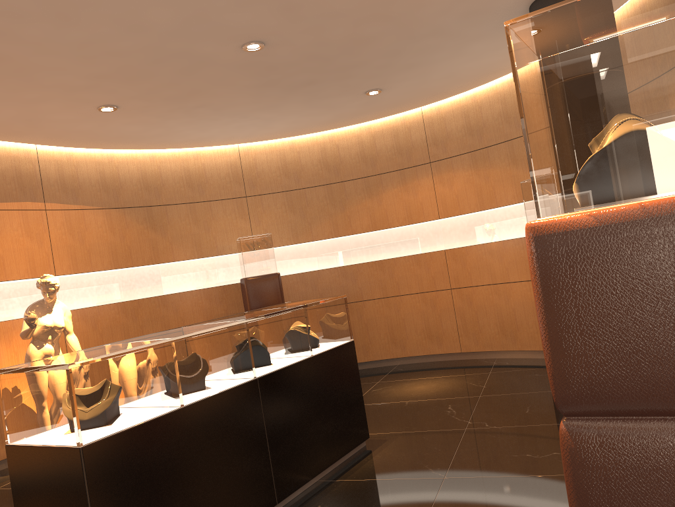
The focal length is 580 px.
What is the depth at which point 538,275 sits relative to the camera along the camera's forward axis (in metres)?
1.43

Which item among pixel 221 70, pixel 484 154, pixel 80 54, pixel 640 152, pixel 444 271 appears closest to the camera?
pixel 640 152

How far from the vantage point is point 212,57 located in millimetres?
4784

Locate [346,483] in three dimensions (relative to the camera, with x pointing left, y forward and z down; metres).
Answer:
(-0.06, 3.96, 1.56)

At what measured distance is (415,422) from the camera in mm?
5142

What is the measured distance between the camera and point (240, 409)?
11.5 feet

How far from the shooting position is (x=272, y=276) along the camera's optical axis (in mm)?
7196

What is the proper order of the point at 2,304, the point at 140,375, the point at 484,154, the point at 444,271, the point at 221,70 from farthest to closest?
the point at 444,271 → the point at 484,154 → the point at 2,304 → the point at 221,70 → the point at 140,375

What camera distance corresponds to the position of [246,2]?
155 inches

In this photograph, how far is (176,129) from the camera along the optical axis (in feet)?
22.1

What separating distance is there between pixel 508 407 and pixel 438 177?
3.38m

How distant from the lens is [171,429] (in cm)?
303

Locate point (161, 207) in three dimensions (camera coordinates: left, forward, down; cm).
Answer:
(228, 757, -59)

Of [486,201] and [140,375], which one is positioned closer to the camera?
[140,375]

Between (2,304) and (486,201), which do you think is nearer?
(2,304)

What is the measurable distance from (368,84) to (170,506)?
4.61 m

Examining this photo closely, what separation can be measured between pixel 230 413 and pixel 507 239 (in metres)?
4.64

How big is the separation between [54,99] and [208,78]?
4.46 ft

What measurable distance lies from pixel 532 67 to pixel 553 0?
12.0 ft

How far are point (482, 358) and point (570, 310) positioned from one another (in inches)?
249

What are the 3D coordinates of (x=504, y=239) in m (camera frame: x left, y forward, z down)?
(-2.02, 7.07, -0.17)

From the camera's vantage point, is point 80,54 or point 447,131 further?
point 447,131

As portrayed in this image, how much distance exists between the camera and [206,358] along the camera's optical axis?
131 inches
